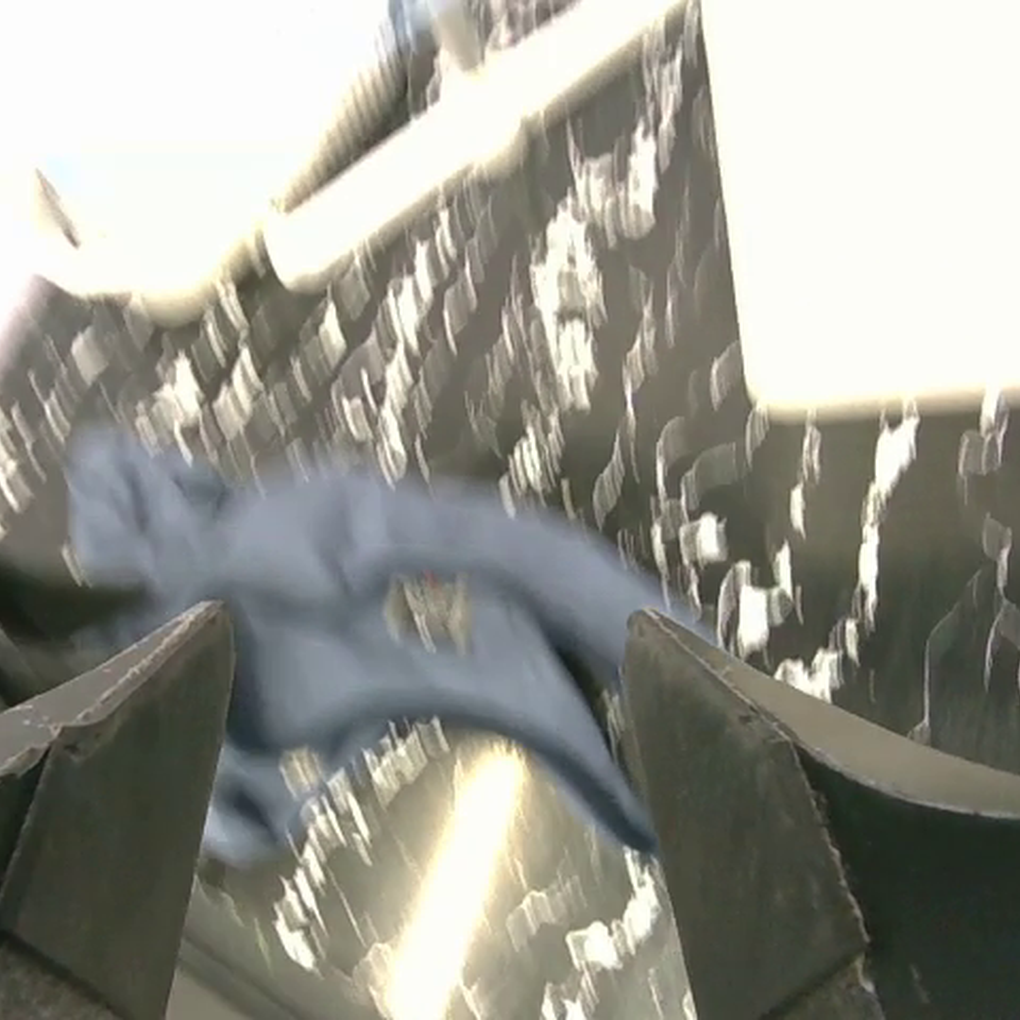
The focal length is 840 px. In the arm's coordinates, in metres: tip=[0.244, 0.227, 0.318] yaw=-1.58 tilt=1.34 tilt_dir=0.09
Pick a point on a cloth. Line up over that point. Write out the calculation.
Cloth: pixel (389, 604)
Spot straight below the gripper: (679, 809)
Offset right in the image ≈ -0.128 m
Offset up in the image ≈ 0.106 m
Image right, in the arm's axes = (cos(yaw), sin(yaw)) = (cos(-1.58), sin(-1.58)) = (-0.009, -1.000)
Image up, in the arm's axes = (-sin(yaw), cos(yaw)) = (1.000, -0.009)
Move = offset right · image right + offset up · image up = -0.128 · (-0.009, -1.000) + 0.106 · (1.000, -0.009) = (0.107, 0.127) m
New position = tip + move = (0.244, 0.227) + (0.107, 0.127) = (0.351, 0.354) m
Distance to move = √(0.107² + 0.127²) = 0.166 m
Lined up already (within 0.02 m)? 0.166 ≥ 0.02, so no
